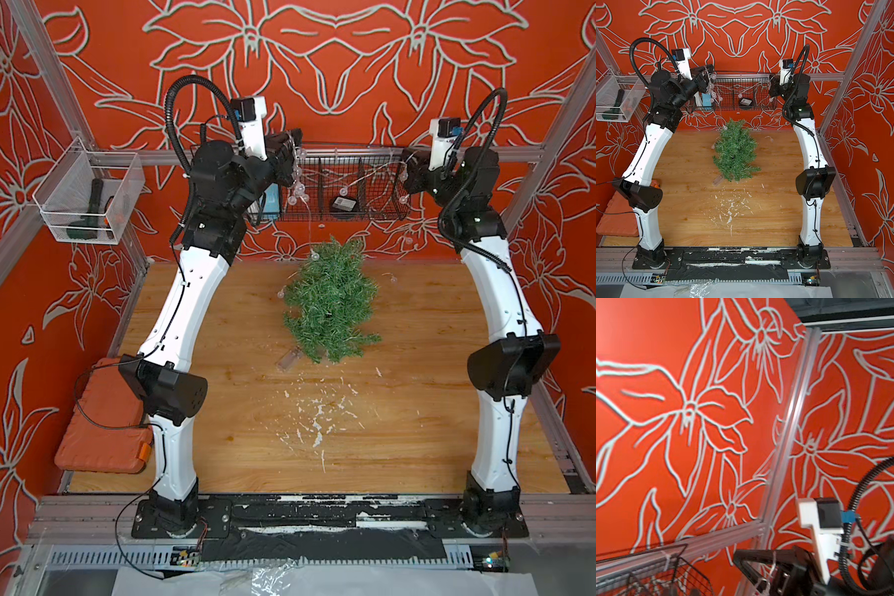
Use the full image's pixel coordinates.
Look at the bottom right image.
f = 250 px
Can you tell me which is farther away, the surface at <619, 369> or the surface at <764, 448>?
surface at <764, 448>
Depth of the surface at <790, 315> from the viewer, in cm? Just the number.
66.3
Say the depth of the surface at <794, 446>. Report lengths in cm. Just the number.
78.4
the depth at the surface at <758, 407>, in cm? Just the number.
64.0
From this vantage point, how far off is the surface at <758, 580>, in cm? Just the number.
33.1
What's the z-distance of the surface at <824, 594> from the camera, in cm? Just the number.
29.9
Length of the straight line joining the surface at <764, 448> and the surface at <790, 315>, in cm? Just the number.
31.2
